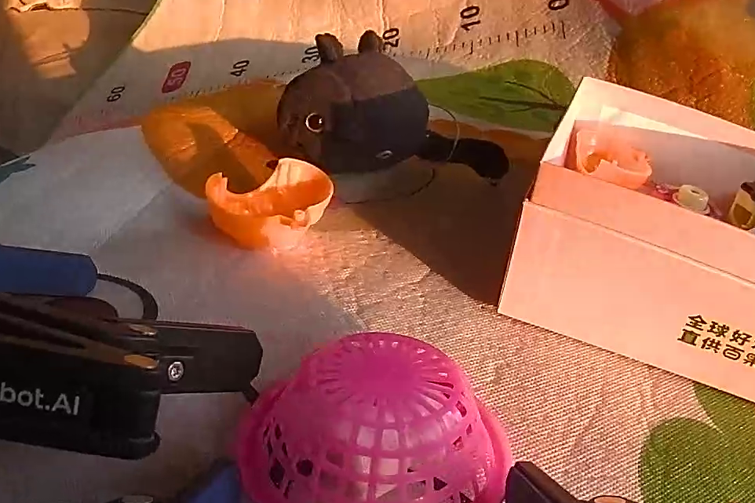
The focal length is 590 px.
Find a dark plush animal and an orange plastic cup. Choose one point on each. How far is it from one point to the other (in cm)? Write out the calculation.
Dark plush animal: pixel (356, 111), depth ≈ 28.9 cm
Orange plastic cup: pixel (291, 190), depth ≈ 27.3 cm
Offset in the image plane ≈ 5.6 cm
Depth offset = 28.9 - 27.3 = 1.6 cm
Distance = √(offset in the image plane² + depth offset²) = √(5.6² + 1.6²) = 5.8 cm
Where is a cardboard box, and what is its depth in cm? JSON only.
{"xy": [614, 267], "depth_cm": 20.0}
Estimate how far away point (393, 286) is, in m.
0.25
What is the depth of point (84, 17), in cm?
120.4
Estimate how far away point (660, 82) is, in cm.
42.0
